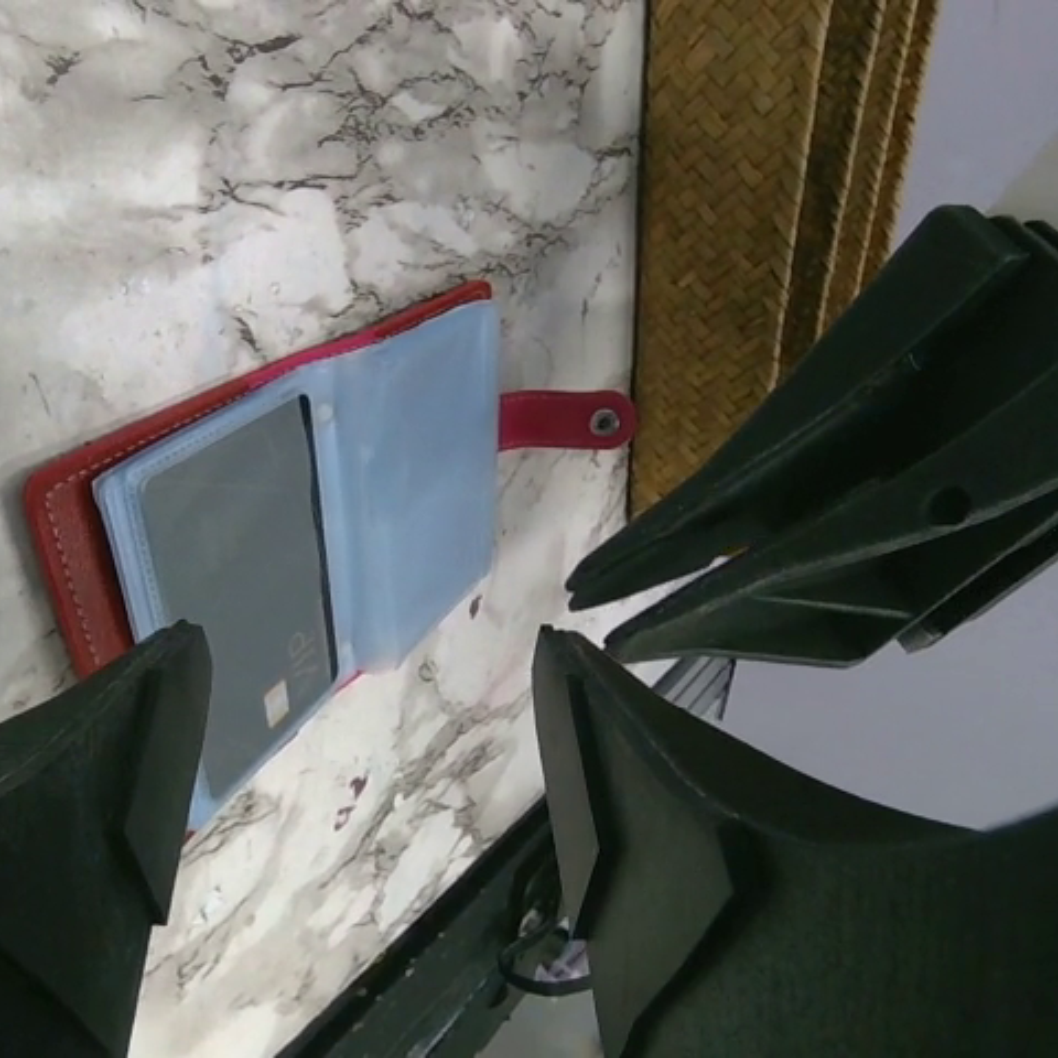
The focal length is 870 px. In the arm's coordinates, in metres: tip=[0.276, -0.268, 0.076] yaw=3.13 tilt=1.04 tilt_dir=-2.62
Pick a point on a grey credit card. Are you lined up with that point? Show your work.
Grey credit card: at (232, 519)
Where the gripper would land if it went straight down: (167, 574)
Offset right in the picture ≈ 0.019 m
Offset up in the picture ≈ 0.005 m
Picture right, in the arm's axes = (cos(yaw), sin(yaw)) = (cos(3.13), sin(3.13)) = (-1.000, 0.012)
Picture up, in the arm's axes = (-sin(yaw), cos(yaw)) = (-0.012, -1.000)
Move = offset right × picture right + offset up × picture up = 0.019 × (-1.000, 0.012) + 0.005 × (-0.012, -1.000) = (-0.019, -0.005) m
New position = tip + move = (0.276, -0.268) + (-0.019, -0.005) = (0.257, -0.273) m
Distance to move = √((-0.019)² + (-0.005)²) = 0.01965 m
Lined up (within 0.02 m)? 0.01965 < 0.02, so yes
